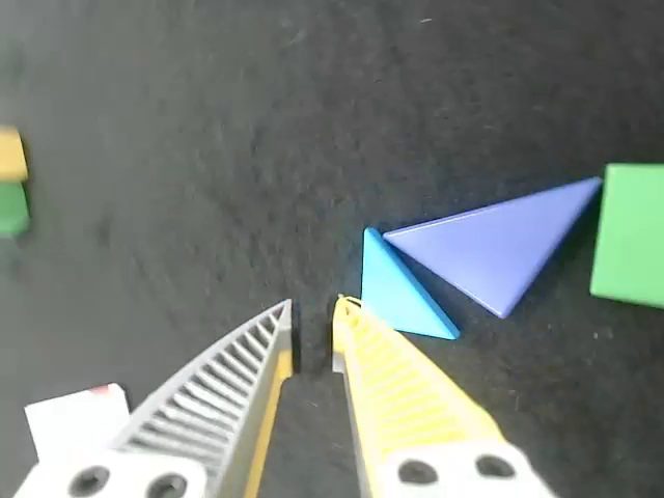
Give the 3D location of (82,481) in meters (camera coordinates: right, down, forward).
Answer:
(-0.036, 0.036, 0.071)

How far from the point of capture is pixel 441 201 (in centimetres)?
15.8

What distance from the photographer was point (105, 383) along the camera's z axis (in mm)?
259

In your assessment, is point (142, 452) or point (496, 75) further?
point (496, 75)

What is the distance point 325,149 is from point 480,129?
0.058 meters

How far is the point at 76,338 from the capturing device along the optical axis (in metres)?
0.272

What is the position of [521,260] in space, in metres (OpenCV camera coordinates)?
(0.062, 0.005, 0.146)

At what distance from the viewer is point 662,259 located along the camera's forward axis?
0.126 m

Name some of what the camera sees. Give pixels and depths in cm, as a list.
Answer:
- smaller light-blue triangle (394,292): 16.7 cm

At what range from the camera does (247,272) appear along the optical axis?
0.203m

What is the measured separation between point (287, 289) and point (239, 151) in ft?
0.209

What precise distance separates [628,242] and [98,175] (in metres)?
0.244

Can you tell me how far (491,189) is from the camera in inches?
5.87

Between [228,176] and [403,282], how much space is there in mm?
92

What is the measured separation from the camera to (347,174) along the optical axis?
0.580ft

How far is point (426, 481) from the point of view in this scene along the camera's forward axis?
7.4 cm

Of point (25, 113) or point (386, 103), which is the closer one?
point (386, 103)

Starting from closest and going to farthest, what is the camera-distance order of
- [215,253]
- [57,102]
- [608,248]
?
[608,248]
[215,253]
[57,102]
